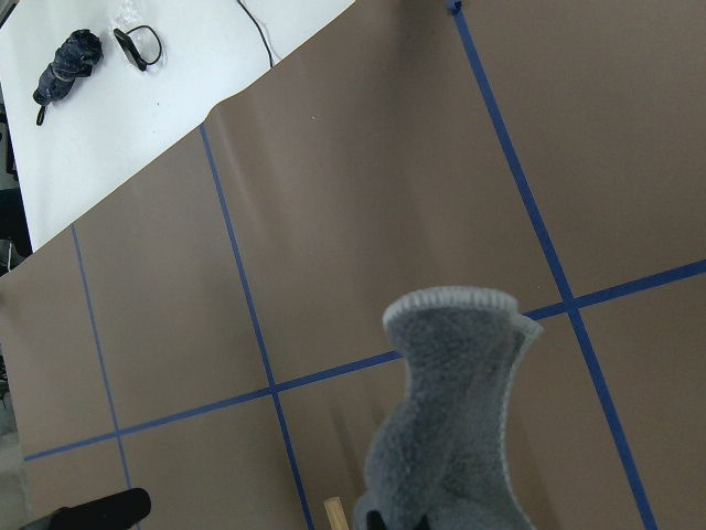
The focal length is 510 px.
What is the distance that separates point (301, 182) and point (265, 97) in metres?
0.134

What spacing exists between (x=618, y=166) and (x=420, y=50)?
24.2cm

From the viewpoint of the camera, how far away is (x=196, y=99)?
0.930 m

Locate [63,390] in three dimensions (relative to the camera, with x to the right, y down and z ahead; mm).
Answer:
(-587, 256, 1028)

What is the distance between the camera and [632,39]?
17.43 inches

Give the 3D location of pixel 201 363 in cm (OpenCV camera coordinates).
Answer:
(-23.5, 15.4, 78.4)

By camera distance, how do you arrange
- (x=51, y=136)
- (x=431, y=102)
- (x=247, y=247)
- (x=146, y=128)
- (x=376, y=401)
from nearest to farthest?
(x=431, y=102)
(x=376, y=401)
(x=247, y=247)
(x=146, y=128)
(x=51, y=136)

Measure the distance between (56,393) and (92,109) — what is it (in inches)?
24.22

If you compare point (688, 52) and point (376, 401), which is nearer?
point (688, 52)

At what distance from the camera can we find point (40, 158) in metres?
1.275

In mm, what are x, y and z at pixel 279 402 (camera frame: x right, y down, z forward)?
(-102, 189, 695)

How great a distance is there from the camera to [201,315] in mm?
780

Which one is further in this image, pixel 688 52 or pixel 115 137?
pixel 115 137

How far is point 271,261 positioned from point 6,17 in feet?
4.103

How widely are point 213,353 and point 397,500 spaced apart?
0.679 m

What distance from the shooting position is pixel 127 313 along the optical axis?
2.926 ft

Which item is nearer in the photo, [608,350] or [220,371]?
[608,350]

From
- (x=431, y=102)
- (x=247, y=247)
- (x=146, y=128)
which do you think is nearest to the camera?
(x=431, y=102)

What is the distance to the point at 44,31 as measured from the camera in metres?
1.242

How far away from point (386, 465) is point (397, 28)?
1.782 ft

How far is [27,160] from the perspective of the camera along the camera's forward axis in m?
1.314

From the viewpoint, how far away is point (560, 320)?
0.486 metres

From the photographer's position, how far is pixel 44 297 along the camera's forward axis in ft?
3.470
